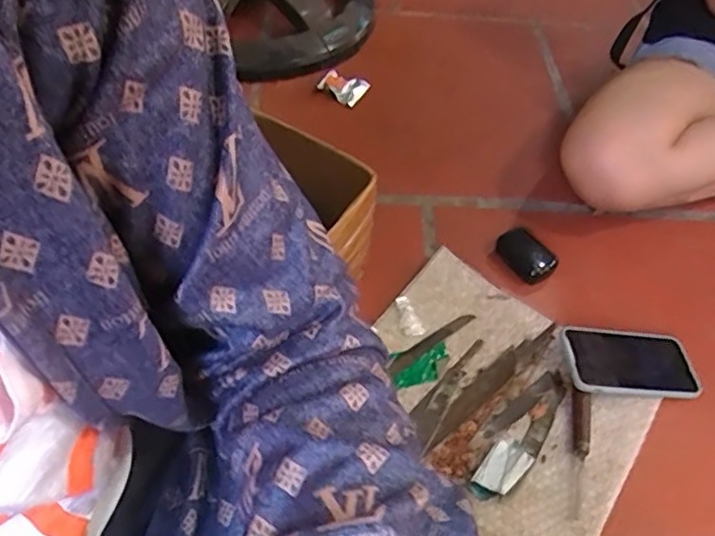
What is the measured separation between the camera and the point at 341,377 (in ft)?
0.88

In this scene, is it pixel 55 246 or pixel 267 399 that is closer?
pixel 55 246

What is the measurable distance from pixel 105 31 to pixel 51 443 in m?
0.14

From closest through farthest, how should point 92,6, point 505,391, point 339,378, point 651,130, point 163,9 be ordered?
point 92,6 < point 163,9 < point 339,378 < point 505,391 < point 651,130

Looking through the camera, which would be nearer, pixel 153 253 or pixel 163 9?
pixel 163 9

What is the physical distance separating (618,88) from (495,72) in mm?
267

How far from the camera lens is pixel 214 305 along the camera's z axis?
251 millimetres

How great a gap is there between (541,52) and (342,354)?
39.05 inches

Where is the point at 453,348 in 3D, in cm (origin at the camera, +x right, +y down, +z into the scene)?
(10.9, 9.2, 72.0)

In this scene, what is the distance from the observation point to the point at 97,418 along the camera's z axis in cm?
24.1

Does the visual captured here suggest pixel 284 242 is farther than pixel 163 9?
Yes

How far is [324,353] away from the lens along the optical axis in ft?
0.89

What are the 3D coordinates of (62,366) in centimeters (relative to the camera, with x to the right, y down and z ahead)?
(-9.7, 3.2, 20.7)

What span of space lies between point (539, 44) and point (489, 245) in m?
0.51

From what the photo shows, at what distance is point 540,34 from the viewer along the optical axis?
1160mm

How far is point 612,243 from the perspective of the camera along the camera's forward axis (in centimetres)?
82.2

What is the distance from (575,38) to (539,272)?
0.63 m

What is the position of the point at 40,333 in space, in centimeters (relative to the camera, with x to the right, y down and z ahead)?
(-9.9, 2.0, 19.8)

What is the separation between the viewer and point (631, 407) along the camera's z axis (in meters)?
0.68

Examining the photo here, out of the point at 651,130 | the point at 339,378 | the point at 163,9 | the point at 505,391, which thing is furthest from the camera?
the point at 651,130

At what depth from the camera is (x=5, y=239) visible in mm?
181

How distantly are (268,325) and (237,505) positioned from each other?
12.9cm

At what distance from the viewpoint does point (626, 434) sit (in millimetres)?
661
